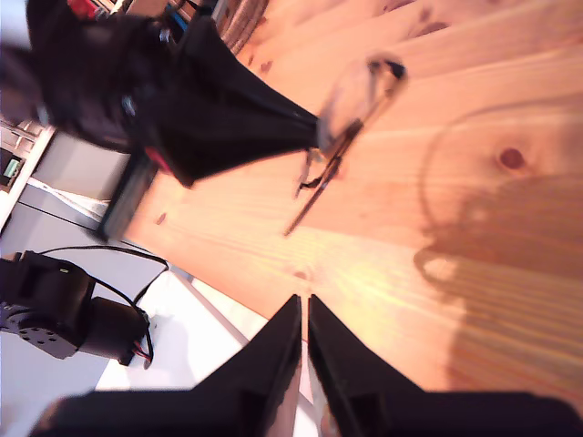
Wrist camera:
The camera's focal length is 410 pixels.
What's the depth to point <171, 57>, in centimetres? 21.1 centimetres
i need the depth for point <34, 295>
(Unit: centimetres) 39.8 centimetres
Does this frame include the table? yes
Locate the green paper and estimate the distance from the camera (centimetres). no green paper in view
